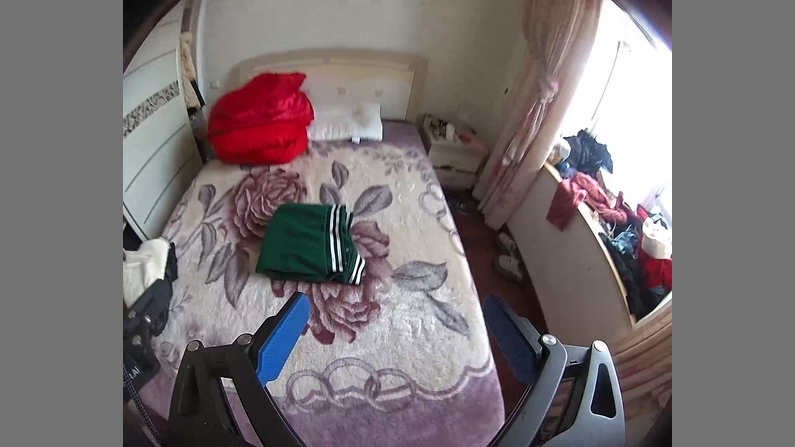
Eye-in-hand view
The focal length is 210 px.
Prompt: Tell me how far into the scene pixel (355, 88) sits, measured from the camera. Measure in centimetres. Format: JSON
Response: {"answer_cm": 141.0}

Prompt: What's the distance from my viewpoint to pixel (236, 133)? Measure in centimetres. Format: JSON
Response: {"answer_cm": 91.8}

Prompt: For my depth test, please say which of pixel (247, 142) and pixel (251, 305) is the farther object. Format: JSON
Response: {"answer": "pixel (247, 142)"}

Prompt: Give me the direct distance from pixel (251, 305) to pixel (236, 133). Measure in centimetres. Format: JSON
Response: {"answer_cm": 103.9}

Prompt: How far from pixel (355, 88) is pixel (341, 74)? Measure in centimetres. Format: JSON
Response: {"answer_cm": 17.4}

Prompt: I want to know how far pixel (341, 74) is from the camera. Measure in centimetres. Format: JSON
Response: {"answer_cm": 128.4}

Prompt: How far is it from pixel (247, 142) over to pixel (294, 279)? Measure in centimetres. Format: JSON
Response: {"answer_cm": 90.9}

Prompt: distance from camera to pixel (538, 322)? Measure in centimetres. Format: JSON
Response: {"answer_cm": 121.7}

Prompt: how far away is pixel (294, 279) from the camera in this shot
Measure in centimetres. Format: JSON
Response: {"answer_cm": 76.1}

